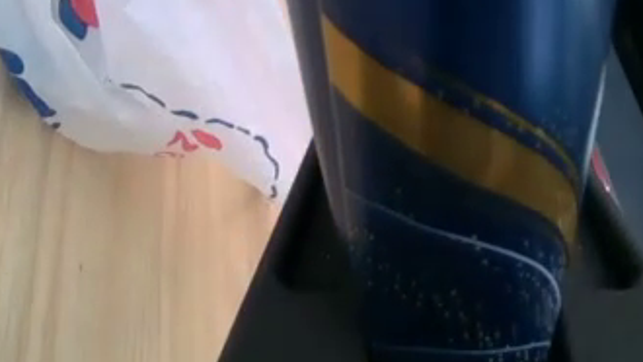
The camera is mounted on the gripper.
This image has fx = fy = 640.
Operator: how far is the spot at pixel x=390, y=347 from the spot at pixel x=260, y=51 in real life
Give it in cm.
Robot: 13.0
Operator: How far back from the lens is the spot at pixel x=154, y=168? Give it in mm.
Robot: 247
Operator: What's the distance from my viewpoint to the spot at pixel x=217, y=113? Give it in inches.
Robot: 7.5
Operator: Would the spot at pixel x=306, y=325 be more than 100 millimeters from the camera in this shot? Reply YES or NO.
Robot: NO
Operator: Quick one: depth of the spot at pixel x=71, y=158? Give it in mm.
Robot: 194
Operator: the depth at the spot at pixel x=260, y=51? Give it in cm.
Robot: 18.6
